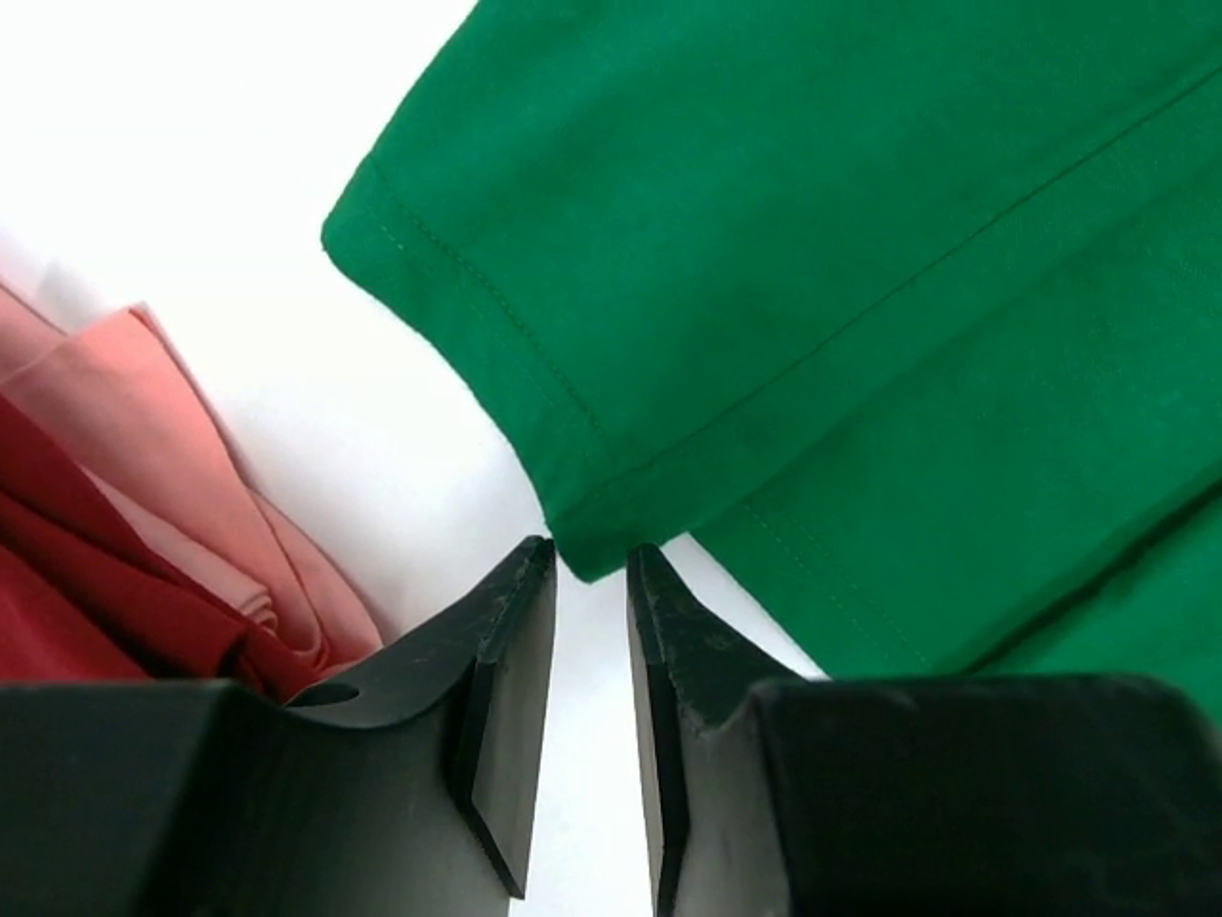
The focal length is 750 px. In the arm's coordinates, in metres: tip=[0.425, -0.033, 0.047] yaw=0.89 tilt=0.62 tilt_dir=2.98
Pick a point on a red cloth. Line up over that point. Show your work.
Red cloth: at (65, 530)
Going straight down, the gripper lands at: (609, 524)
Error right in the picture ~ -0.129 m
Error up in the picture ~ -0.006 m
Picture right, in the arm's axes = (cos(yaw), sin(yaw)) = (cos(0.89), sin(0.89)) = (0.629, 0.777)
Picture up, in the arm's axes = (-sin(yaw), cos(yaw)) = (-0.777, 0.629)
Move = error right * picture right + error up * picture up = -0.129 * (0.629, 0.777) + (-0.006) * (-0.777, 0.629) = (-0.076, -0.104) m
Target = tip + move = (0.425, -0.033) + (-0.076, -0.104) = (0.349, -0.137) m
Length of the move = sqrt((-0.076)**2 + (-0.104)**2) = 0.129 m
Lined up to begin with (within 0.02 m)? 0.129 >= 0.02, so no
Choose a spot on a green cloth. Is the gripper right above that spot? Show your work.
Green cloth: at (837, 291)
Going straight down, the gripper lands at: (609, 524)
Error right in the picture ~ 0.042 m
Error up in the picture ~ 0.050 m
Picture right, in the arm's axes = (cos(yaw), sin(yaw)) = (cos(0.89), sin(0.89)) = (0.629, 0.777)
Picture up, in the arm's axes = (-sin(yaw), cos(yaw)) = (-0.777, 0.629)
Move = error right * picture right + error up * picture up = 0.042 * (0.629, 0.777) + 0.050 * (-0.777, 0.629) = (-0.012, 0.064) m
Target = tip + move = (0.425, -0.033) + (-0.012, 0.064) = (0.413, 0.031) m
Length of the move = sqrt((-0.012)**2 + 0.064**2) = 0.065 m
Lined up (within 0.02 m)? 0.065 >= 0.02, so no
